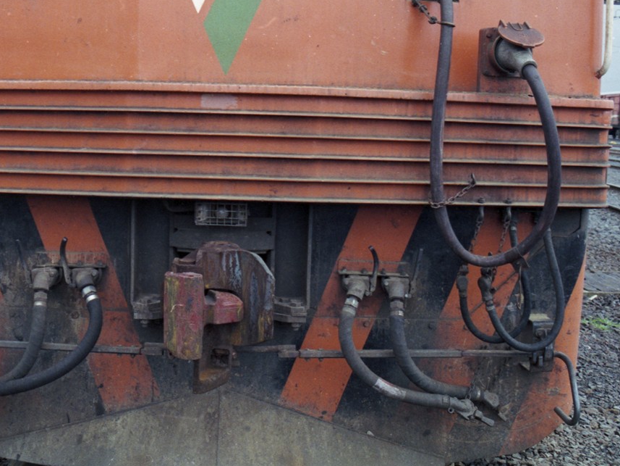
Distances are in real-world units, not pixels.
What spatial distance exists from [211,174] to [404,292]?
2.63 ft

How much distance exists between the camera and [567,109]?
2.51m

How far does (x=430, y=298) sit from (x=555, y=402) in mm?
657

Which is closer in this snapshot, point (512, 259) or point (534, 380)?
point (512, 259)

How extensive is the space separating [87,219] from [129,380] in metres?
0.62

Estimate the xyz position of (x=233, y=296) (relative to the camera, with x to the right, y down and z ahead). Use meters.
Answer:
(-0.24, 0.20, 2.31)

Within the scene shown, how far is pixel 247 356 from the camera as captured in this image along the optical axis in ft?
8.82

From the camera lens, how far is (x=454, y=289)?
2.72 meters

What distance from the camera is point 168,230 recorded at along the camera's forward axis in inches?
100

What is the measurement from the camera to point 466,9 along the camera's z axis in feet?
8.03

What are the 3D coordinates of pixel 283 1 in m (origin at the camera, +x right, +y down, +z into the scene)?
(-0.09, -0.74, 2.32)

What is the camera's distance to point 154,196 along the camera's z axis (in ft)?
7.51

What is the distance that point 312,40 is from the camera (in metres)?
2.35

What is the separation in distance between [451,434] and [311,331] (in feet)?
2.22

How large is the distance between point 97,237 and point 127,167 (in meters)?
0.38

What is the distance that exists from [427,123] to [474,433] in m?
1.21

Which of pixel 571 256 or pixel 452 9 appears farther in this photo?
pixel 571 256

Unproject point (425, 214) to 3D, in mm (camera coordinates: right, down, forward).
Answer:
(403, -64, 2621)

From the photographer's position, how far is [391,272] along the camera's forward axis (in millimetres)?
2646

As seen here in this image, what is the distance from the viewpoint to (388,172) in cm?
238
